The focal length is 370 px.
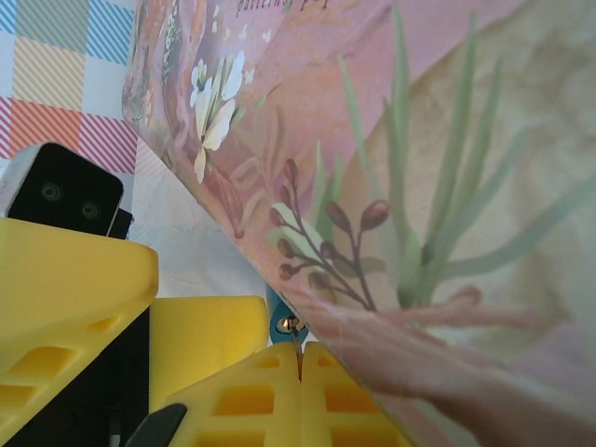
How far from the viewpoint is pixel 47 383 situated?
3.22 inches

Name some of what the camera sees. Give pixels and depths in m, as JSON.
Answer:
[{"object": "key", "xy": [298, 344], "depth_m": 0.089}]

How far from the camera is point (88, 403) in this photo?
0.443 ft

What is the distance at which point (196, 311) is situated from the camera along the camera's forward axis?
0.464 feet

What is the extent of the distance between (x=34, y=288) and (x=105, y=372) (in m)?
0.09

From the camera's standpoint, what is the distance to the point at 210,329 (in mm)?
136

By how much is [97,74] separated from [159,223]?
1.029 ft

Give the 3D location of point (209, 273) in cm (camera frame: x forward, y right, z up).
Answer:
(30.5, -7.0, -4.0)

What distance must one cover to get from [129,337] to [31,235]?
0.273 ft

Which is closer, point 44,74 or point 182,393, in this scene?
point 182,393

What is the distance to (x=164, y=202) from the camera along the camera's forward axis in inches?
16.64

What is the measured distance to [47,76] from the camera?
1.771 ft

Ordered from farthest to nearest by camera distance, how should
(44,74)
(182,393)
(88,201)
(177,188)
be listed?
(44,74)
(177,188)
(88,201)
(182,393)

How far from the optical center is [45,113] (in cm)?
54.5

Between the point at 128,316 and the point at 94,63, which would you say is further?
the point at 94,63

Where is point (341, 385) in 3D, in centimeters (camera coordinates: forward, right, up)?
(7.1, 0.9, -3.1)

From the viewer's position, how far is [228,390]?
0.07 m

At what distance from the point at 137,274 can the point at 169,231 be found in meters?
0.33
